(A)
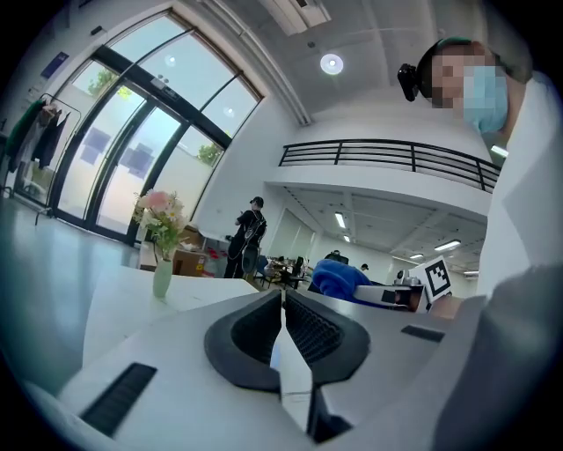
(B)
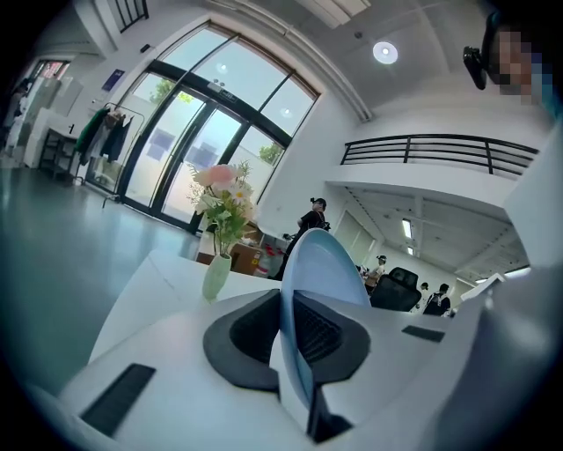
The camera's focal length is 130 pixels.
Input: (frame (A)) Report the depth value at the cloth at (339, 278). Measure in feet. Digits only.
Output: 0.7
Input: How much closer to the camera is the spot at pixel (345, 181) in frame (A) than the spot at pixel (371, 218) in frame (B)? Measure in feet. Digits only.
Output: 6.5
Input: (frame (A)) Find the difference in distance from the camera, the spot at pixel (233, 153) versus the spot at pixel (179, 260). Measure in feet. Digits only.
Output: 3.4
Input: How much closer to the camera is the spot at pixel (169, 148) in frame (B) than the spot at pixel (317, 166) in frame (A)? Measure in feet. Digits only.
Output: 3.0
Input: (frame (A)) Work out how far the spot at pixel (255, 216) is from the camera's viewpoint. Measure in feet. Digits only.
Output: 6.7
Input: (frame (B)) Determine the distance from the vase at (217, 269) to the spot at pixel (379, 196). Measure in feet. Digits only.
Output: 12.0
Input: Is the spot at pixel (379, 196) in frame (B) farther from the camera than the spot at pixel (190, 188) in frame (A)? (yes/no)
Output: Yes
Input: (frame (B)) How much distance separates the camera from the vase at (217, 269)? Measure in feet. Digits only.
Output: 0.9
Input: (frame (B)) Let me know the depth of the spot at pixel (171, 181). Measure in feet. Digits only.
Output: 6.1
